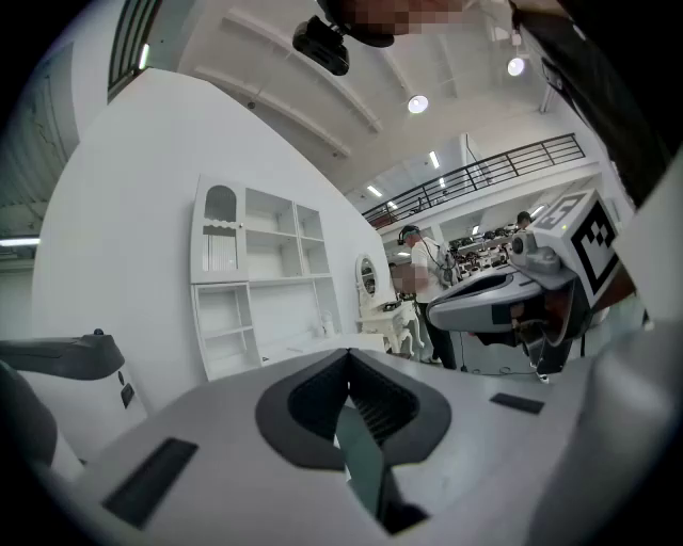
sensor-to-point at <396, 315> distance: 1.75 meters
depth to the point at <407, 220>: 4.55 meters
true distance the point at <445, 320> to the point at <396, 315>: 1.76 meters
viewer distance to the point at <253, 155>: 1.28 meters
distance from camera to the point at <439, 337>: 1.56 meters
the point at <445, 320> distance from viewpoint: 0.13 meters
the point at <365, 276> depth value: 2.35 meters
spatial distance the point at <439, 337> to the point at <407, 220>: 3.85 meters
